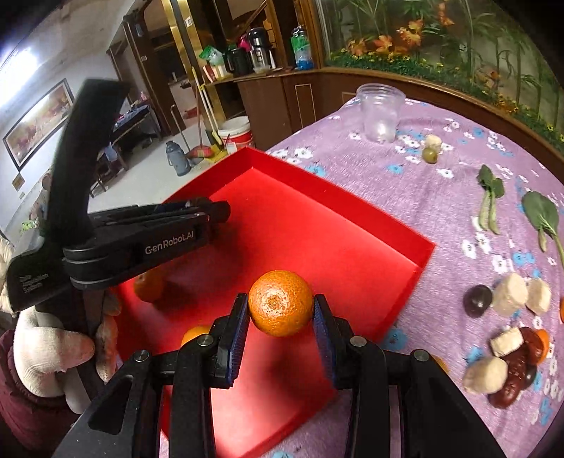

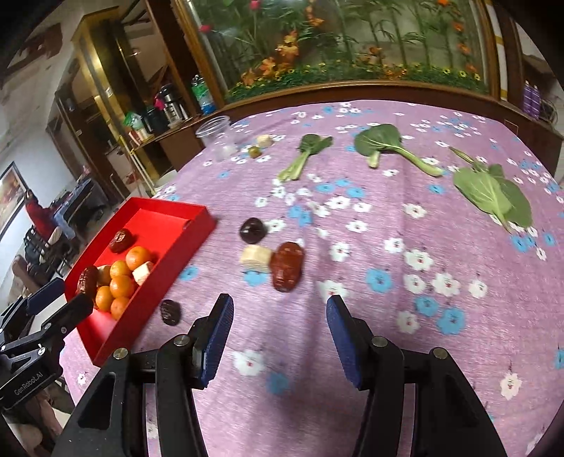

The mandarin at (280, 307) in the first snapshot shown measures 3.5 cm across.
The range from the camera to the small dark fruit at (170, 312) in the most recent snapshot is 18.5 cm.
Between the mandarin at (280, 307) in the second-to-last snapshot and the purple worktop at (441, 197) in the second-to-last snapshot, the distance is 23.4 cm.
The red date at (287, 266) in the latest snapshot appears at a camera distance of 17.7 cm.
